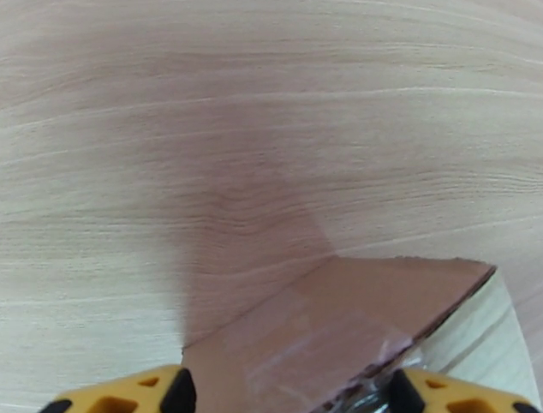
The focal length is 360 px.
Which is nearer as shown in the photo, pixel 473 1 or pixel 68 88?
pixel 68 88

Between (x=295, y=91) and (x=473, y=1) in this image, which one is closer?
(x=295, y=91)

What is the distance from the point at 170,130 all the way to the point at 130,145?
2.9 cm

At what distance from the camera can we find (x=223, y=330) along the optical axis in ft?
0.744

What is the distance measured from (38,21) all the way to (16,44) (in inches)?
1.01

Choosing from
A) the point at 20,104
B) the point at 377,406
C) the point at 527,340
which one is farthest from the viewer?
the point at 527,340

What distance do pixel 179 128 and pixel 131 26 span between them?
94 millimetres

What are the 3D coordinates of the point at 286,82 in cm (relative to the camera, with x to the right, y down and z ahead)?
(1.0, -9.0, 25.3)

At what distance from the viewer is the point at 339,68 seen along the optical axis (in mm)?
262

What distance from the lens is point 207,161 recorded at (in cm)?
24.0

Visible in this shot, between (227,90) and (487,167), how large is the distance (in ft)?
0.784

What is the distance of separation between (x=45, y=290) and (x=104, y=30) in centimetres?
19.7

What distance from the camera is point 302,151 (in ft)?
0.830

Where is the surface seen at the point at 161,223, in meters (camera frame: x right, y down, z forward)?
(-0.074, 0.011, 0.233)

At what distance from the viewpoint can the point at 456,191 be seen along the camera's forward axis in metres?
0.278

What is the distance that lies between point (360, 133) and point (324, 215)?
0.225 ft

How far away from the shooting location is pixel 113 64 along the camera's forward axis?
22.9cm

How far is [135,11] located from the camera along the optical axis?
0.765ft

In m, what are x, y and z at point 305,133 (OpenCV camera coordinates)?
(0.024, -0.052, 0.254)

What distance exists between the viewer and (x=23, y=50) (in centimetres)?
21.4

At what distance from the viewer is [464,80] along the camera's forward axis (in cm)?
28.7

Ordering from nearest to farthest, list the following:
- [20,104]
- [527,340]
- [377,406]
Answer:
[377,406]
[20,104]
[527,340]
